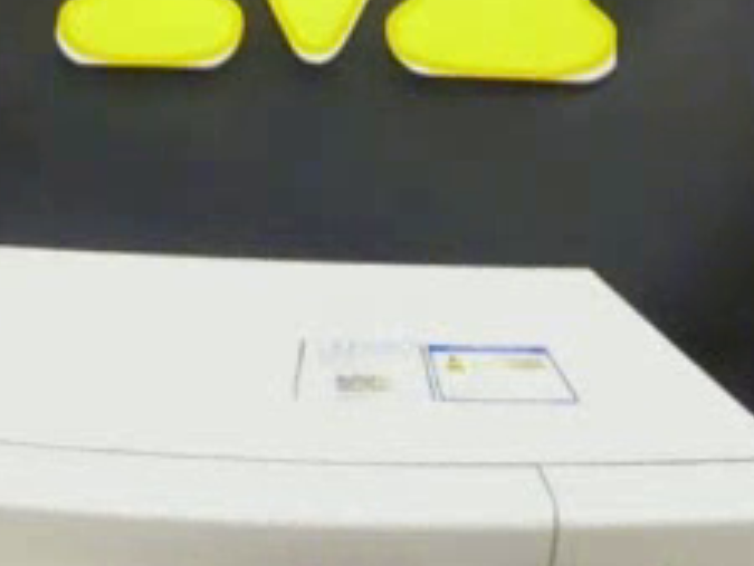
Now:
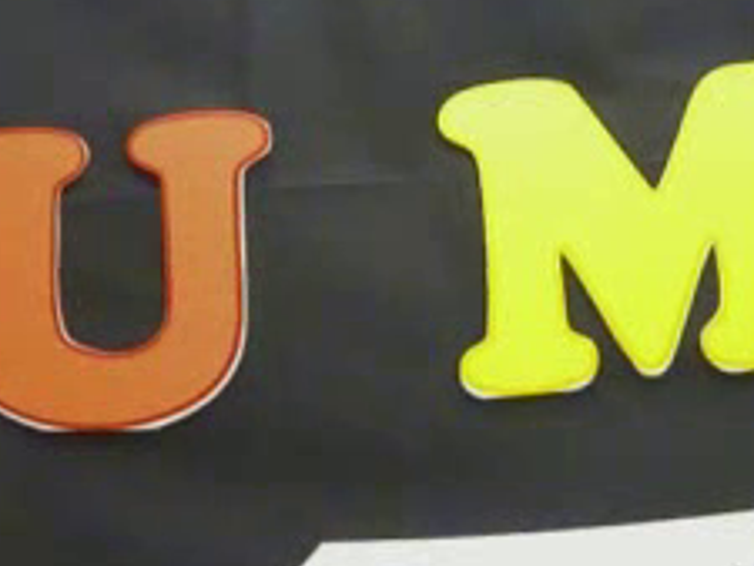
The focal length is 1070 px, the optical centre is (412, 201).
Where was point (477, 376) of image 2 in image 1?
[79, 33]
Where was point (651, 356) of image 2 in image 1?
[316, 37]
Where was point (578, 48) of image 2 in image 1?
out of view
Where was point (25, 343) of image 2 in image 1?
out of view
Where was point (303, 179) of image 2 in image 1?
out of view
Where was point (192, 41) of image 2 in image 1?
out of view
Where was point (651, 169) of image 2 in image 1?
out of view
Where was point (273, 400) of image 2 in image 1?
out of view
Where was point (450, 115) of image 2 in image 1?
out of view
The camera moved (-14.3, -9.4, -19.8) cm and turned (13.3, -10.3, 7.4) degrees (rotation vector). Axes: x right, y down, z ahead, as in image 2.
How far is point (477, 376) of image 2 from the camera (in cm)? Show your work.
Match in image 1: (79, 33)
Lens distortion: too large to triangulate
Depth ~ 82.2 cm
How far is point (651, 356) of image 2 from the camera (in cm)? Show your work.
Match in image 1: (316, 37)
Lens distortion: too large to triangulate
Depth ~ 82.1 cm
